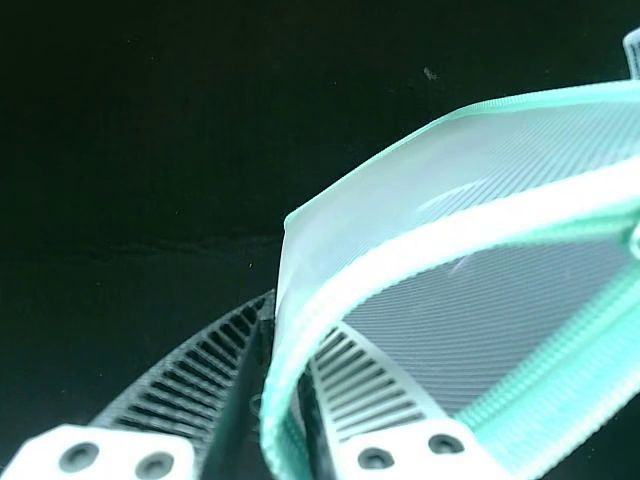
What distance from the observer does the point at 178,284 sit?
10.94 inches

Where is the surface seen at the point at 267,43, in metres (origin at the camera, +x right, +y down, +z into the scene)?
(-0.032, -0.116, 0.273)

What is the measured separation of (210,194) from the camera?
27.7 cm

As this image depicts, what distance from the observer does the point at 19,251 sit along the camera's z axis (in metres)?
0.303

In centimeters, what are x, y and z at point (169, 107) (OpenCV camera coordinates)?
(-9.5, -8.0, 28.5)

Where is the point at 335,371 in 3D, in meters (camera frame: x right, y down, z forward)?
(0.003, 0.030, 0.099)

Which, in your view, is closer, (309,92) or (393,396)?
(393,396)

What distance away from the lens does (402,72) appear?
258 mm

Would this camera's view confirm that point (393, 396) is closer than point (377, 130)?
Yes

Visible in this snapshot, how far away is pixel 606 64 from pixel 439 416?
235mm

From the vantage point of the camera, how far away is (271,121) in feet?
0.889

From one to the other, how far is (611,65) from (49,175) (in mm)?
343

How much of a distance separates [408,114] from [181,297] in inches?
6.83

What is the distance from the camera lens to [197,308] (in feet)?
0.900

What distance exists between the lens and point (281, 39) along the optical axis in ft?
0.892

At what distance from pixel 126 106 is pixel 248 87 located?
8.3cm

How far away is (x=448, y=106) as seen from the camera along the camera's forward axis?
254 mm

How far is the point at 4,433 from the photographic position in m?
0.296

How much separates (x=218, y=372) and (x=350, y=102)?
0.199m

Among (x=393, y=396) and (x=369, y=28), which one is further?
(x=369, y=28)

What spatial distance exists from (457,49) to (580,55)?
6.4 cm
